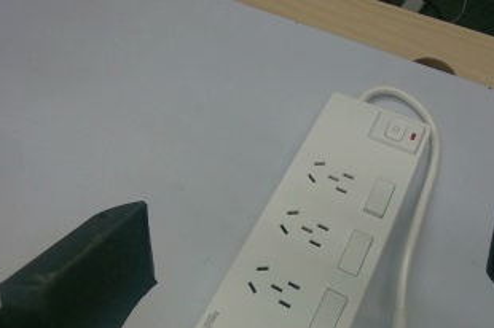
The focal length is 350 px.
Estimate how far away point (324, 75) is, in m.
0.329
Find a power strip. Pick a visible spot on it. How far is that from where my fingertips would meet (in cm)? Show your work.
Where the fingertips would meet: pixel (313, 217), depth ≈ 11.2 cm
Power strip: pixel (278, 317), depth ≈ 21.2 cm
Forward = object depth - fingertip depth = 21.2 - 11.2 = 10.0 cm
Right of the fingertips ≈ -1.3 cm
Down from the fingertips ≈ 6.9 cm
Distance = √(forward² + right² + down²) = √(10.0² + (-1.3)² + 6.9²) = 12.2 cm
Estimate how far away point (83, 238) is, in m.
0.070
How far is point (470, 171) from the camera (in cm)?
27.6
